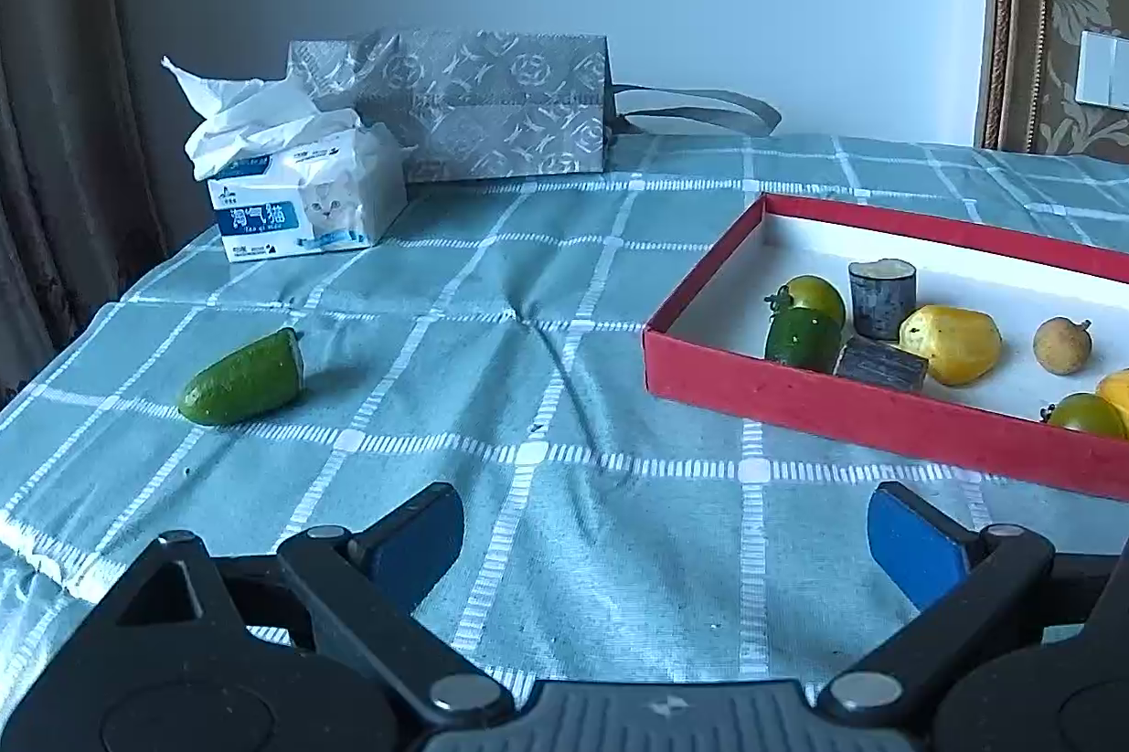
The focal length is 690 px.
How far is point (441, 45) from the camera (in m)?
0.517
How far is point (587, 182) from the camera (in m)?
0.550
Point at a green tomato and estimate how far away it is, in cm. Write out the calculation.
Location: (814, 293)
Opposite edges: (777, 291), (844, 304)
Size in pixels = sqrt((844 - 777)**2 + (304 - 291)**2) = 68 px
Actual size ~ 3.3 cm
Distance from the camera = focal length * actual size / size in pixels = 690 * 3.3 / 68 = 33.5 cm
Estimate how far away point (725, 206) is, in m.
0.512
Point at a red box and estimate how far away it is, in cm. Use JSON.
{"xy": [1022, 273], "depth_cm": 38.6}
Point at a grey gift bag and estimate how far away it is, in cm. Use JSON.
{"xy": [479, 104], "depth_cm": 54.2}
